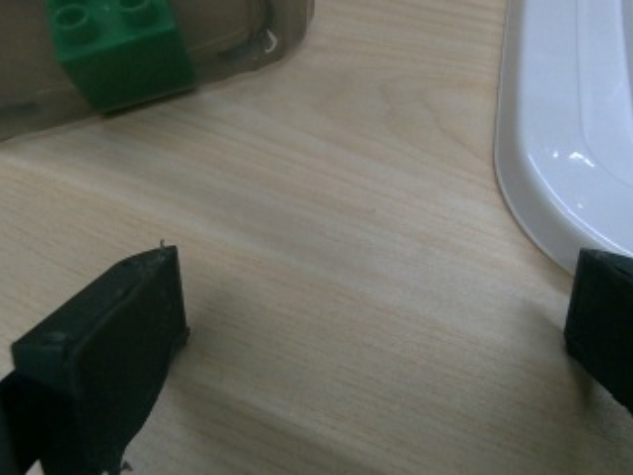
What's the depth to the spot at column 392, row 210? Write numbers in words.
Four inches
So which is further, the spot at column 497, row 212 or the spot at column 171, row 287?
The spot at column 497, row 212
Checking: how far is the spot at column 248, row 327 from my camera right now? Write numbers in words.
Four inches
Which one's further back, the spot at column 574, row 82 or the spot at column 246, row 436?
The spot at column 574, row 82
Tell me the distance between the camera and the spot at column 487, row 131. Write numbers in words.
Five inches
how far is the spot at column 487, row 131 from the spot at column 574, row 82 in real life
Write numbers in words.
One inch
